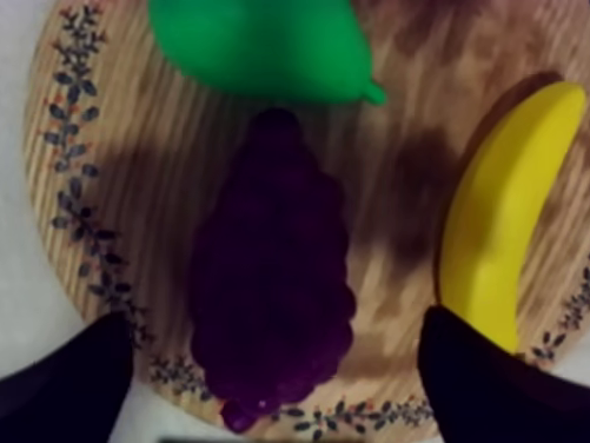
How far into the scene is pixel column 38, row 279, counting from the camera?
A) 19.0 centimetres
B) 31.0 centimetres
A) 19.0 centimetres

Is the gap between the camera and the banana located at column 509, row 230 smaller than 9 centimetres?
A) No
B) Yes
A) No

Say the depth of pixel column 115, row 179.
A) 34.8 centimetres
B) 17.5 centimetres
B) 17.5 centimetres

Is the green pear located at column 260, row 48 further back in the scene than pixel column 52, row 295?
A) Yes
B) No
B) No

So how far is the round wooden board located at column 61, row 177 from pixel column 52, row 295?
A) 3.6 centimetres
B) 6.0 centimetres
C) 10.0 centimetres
B) 6.0 centimetres

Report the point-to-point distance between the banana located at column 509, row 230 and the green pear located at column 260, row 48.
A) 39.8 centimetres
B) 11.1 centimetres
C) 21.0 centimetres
B) 11.1 centimetres

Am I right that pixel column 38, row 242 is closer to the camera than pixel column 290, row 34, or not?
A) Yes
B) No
B) No

